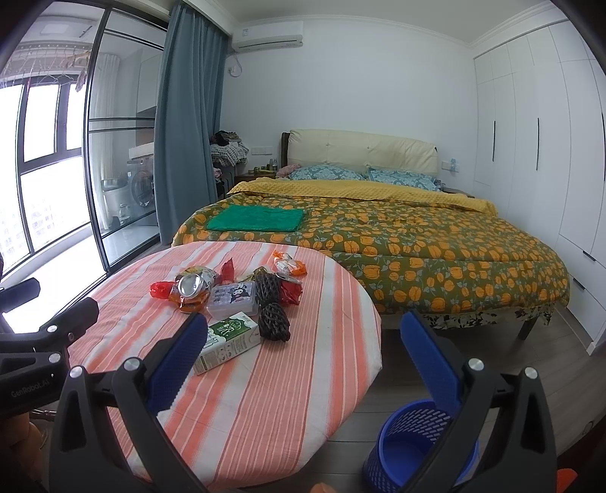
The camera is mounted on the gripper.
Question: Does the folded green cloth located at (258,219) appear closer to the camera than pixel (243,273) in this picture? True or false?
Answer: false

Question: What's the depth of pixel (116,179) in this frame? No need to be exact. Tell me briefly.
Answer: 7 ft from the camera.

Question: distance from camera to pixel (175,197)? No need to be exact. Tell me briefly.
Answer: That's 6 ft.

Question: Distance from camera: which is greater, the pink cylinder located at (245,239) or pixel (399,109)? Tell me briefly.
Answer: I'd need a view that shows the pink cylinder, and this one doesn't.

